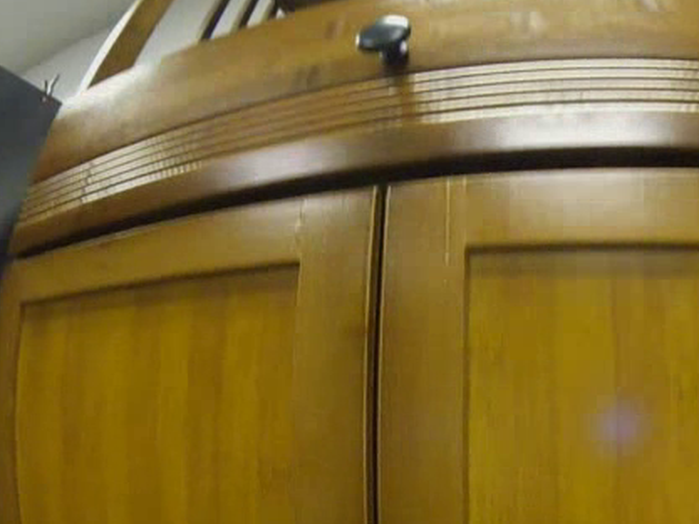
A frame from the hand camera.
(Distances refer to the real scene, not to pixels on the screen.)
From the spot at pixel (x=374, y=220), how far is the spot at pixel (x=523, y=280)? 71 millimeters
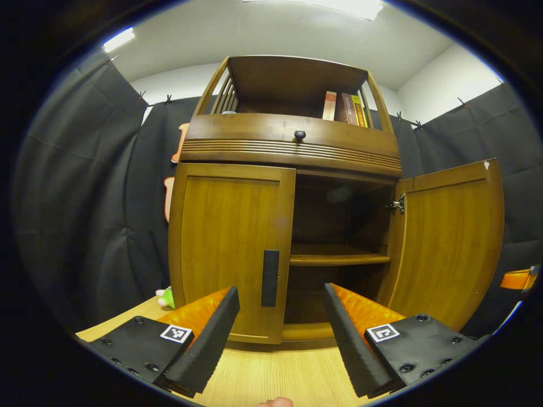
From the spot at pixel (x=130, y=238), how far is the spot at pixel (x=195, y=307)? 959 millimeters
